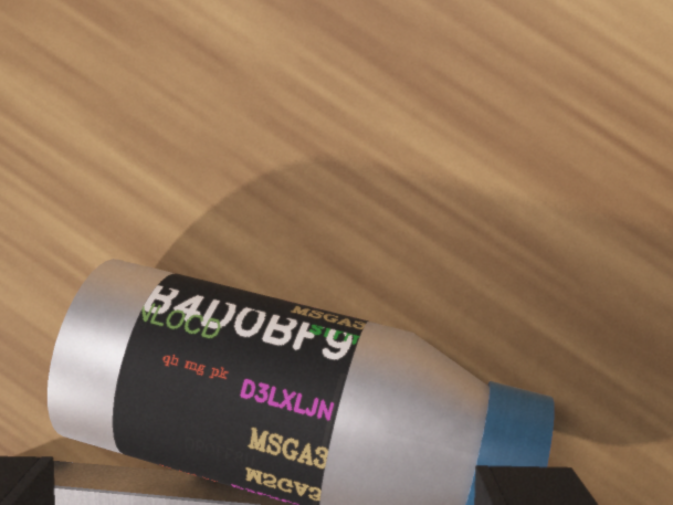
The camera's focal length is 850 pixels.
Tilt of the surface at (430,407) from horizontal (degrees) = 50
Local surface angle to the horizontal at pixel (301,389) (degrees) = 35
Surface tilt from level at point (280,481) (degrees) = 23
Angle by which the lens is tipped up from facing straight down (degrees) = 18
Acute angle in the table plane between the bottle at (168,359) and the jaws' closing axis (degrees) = 10
